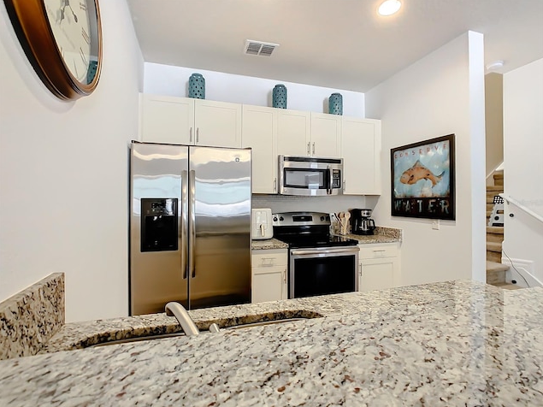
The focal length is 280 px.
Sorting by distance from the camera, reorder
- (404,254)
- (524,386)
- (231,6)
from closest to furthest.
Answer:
(524,386), (231,6), (404,254)

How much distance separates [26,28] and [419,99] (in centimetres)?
293

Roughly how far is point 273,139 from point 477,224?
192 cm

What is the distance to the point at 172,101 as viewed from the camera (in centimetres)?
259

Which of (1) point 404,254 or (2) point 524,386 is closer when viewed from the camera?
(2) point 524,386

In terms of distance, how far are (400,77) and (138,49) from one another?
257 centimetres

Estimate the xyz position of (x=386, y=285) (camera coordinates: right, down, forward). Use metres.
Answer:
(1.17, 0.84, 2.90)

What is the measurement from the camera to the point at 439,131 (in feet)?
8.20

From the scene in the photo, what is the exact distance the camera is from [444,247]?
8.05ft

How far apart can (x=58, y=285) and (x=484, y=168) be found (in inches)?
111

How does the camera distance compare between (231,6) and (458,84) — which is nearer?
(231,6)

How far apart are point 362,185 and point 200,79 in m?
2.06

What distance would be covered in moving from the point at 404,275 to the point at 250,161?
1.97m

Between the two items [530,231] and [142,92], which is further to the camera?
[530,231]

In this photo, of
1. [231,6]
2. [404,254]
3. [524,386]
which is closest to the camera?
[524,386]

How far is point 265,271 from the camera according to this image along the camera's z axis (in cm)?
250

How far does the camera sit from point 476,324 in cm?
59

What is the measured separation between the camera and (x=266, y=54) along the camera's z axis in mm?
2611

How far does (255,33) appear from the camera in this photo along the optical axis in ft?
7.52

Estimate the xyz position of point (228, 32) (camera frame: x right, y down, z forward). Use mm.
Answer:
(-348, -1387, 2286)

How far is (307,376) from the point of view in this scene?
0.40 metres

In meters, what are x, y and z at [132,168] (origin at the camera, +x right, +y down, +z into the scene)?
(-0.98, -0.25, 1.98)

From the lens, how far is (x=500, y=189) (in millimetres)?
4298
